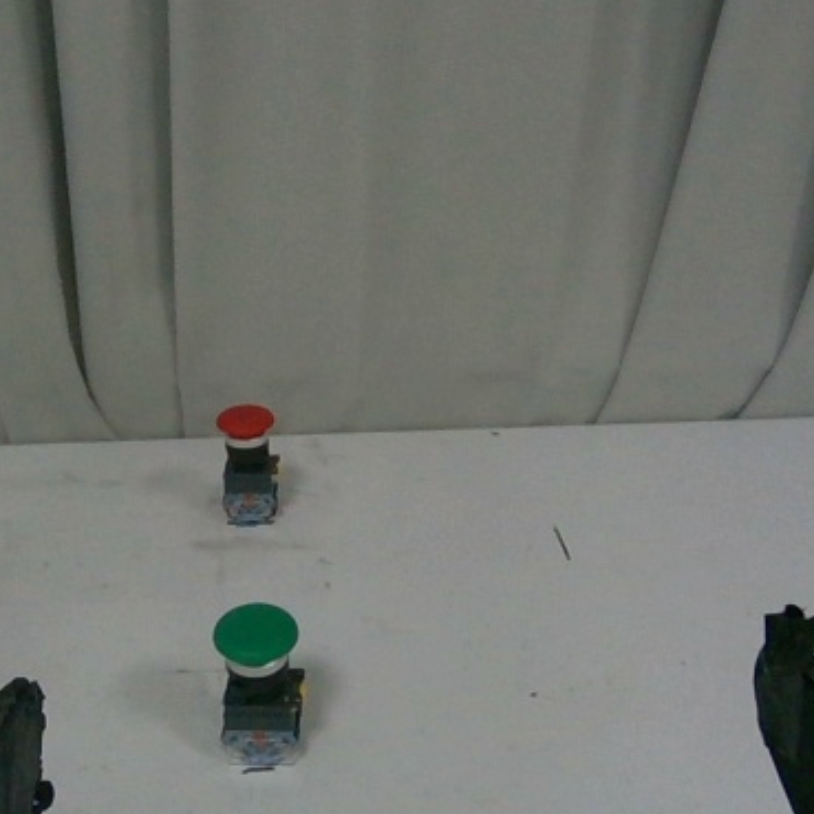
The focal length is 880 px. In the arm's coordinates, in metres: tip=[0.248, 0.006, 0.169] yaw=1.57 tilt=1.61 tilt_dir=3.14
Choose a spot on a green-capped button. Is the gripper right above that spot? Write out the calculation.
Green-capped button: at (254, 634)
Going straight down, the gripper lands: below the image
Offset right in the image: about -0.034 m
Offset up in the image: about 0.238 m
Image right, in the arm's axes = (cos(yaw), sin(yaw)) = (cos(1.57), sin(1.57)) = (0.001, 1.000)
Image up, in the arm's axes = (-sin(yaw), cos(yaw)) = (-1.000, 0.001)
Move = offset right * image right + offset up * image up = -0.034 * (0.001, 1.000) + 0.238 * (-1.000, 0.001) = (-0.238, -0.034) m
Target = tip + move = (0.248, 0.006) + (-0.238, -0.034) = (0.010, -0.028) m
Length of the move = sqrt((-0.238)^2 + (-0.034)^2) = 0.240 m
Lined up (within 0.02 m)? 0.240 >= 0.02, so no
